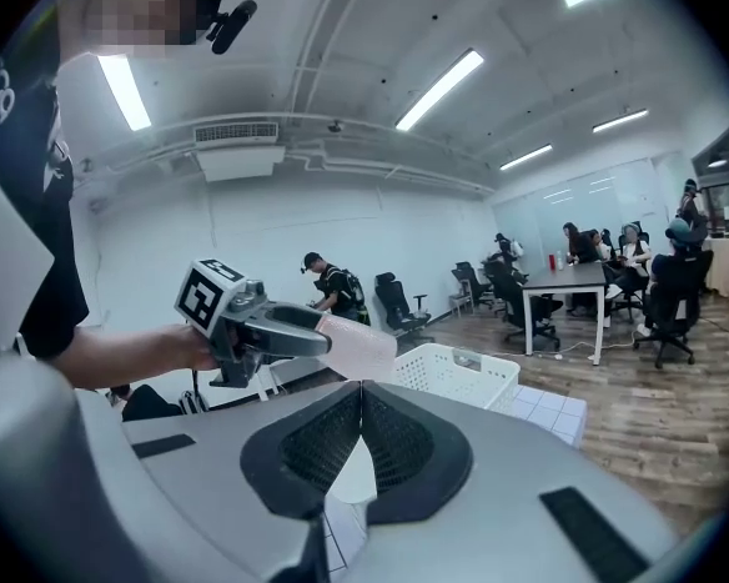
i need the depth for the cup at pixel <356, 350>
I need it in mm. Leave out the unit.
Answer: 211
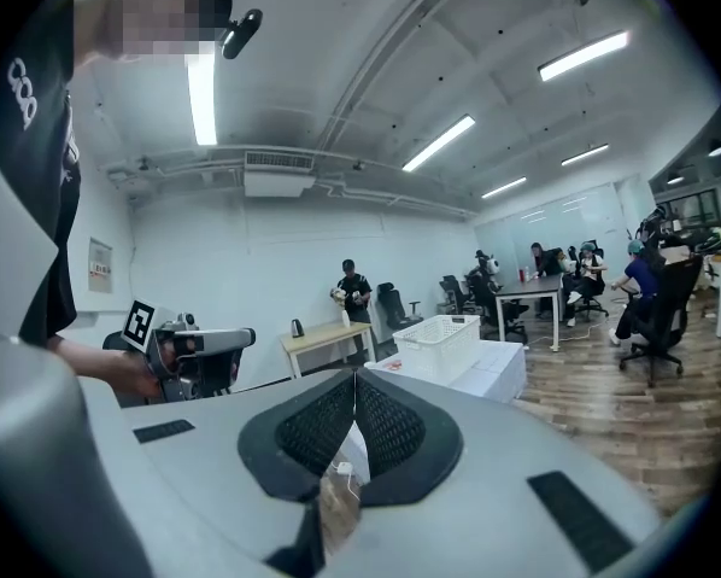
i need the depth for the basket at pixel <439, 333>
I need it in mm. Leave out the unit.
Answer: 956
